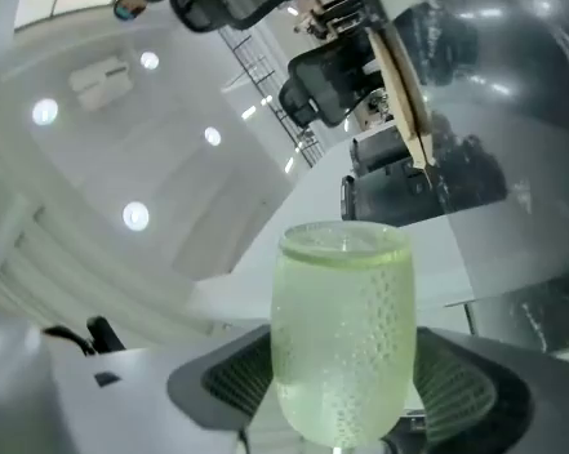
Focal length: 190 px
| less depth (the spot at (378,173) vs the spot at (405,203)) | the spot at (405,203) |
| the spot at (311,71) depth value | 91.7 cm |
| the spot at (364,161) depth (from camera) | 164.0 cm |
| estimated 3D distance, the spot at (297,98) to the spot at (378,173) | 71.0 cm |
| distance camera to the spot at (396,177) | 105.3 cm |
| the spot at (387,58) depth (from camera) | 22.7 cm |
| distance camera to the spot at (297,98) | 106.0 cm |
